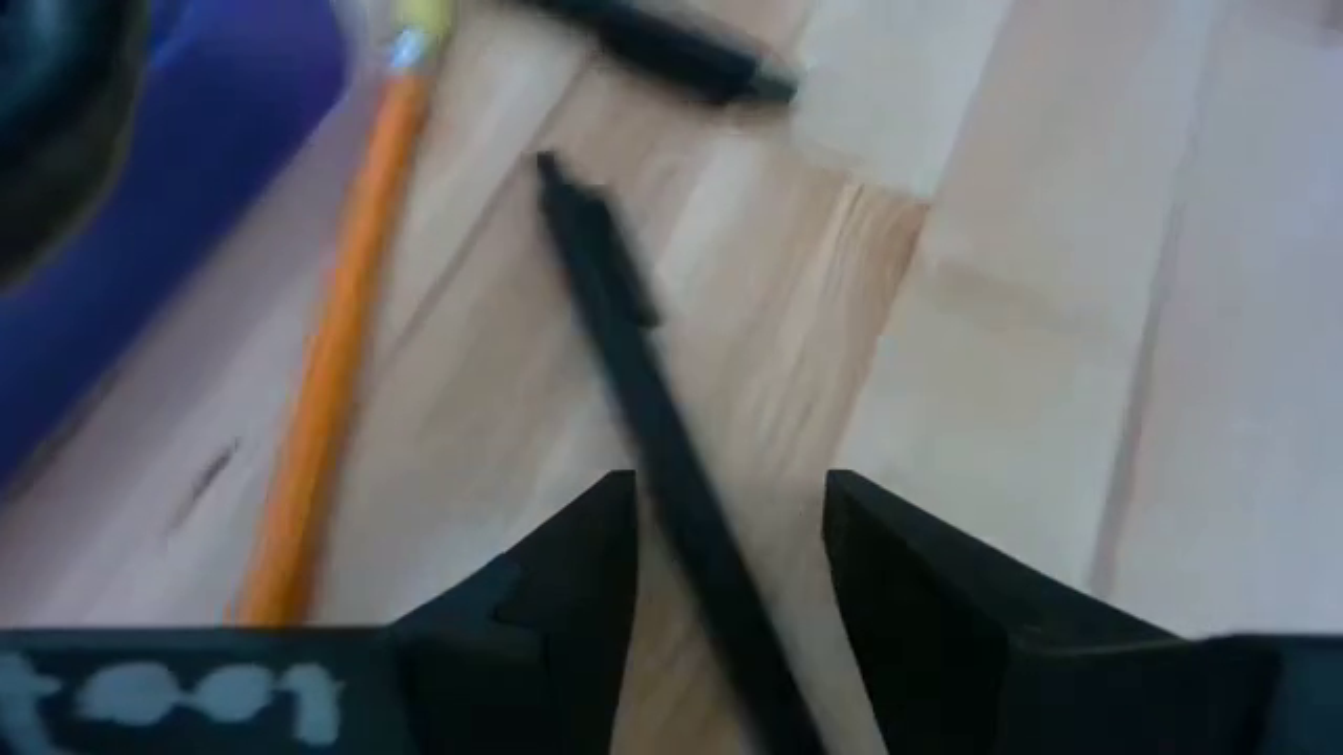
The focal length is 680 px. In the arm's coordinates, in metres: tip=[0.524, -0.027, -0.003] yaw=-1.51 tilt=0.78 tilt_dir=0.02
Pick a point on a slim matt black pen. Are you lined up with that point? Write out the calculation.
Slim matt black pen: at (653, 420)
Going straight down, the gripper lands at: (739, 503)
Error right in the picture ≈ -0.014 m
Error up in the picture ≈ 0.011 m
Picture right, in the arm's axes = (cos(yaw), sin(yaw)) = (cos(-1.51), sin(-1.51)) = (0.061, -0.998)
Picture up, in the arm's axes = (-sin(yaw), cos(yaw)) = (0.998, 0.061)
Move = error right × picture right + error up × picture up = -0.014 × (0.061, -0.998) + 0.011 × (0.998, 0.061) = (0.010, 0.015) m
Goal = tip + move = (0.524, -0.027) + (0.010, 0.015) = (0.534, -0.012) m
Distance to move = √(0.010² + 0.015²) = 0.018 m
Lined up (within 0.02 m)? 0.018 < 0.02, so yes
